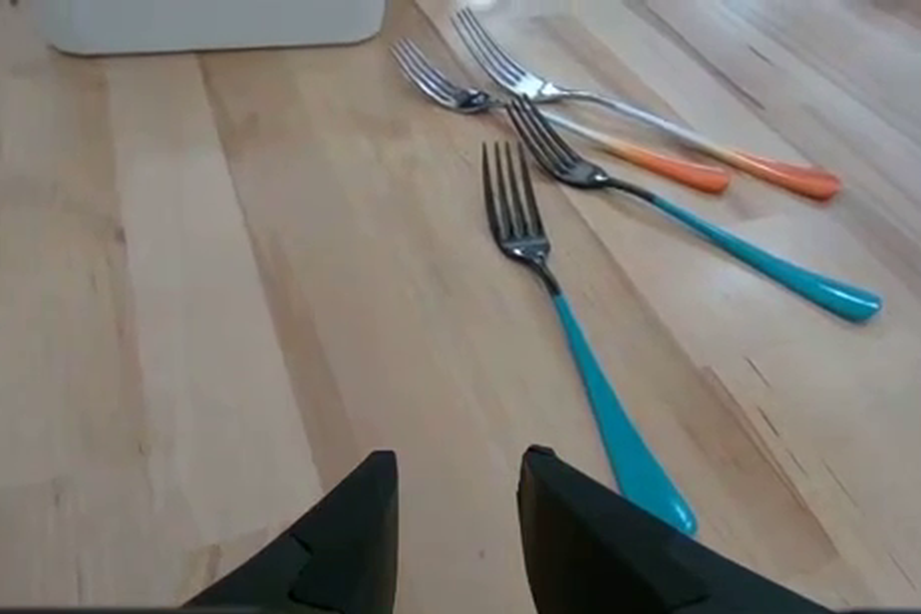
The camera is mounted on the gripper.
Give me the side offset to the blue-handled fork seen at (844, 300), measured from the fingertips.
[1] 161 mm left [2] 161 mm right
[2] 161 mm right
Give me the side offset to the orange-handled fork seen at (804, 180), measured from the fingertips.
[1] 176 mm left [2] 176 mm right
[2] 176 mm right
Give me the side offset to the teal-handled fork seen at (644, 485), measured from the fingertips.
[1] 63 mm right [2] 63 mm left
[1] 63 mm right
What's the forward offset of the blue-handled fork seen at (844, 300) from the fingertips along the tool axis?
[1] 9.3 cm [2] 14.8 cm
[2] 14.8 cm
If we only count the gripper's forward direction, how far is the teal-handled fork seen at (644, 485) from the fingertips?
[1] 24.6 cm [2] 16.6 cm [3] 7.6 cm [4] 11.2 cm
[3] 7.6 cm
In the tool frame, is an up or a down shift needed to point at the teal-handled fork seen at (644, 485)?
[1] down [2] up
[1] down
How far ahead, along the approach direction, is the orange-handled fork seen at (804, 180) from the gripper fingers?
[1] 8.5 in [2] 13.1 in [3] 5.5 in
[1] 8.5 in
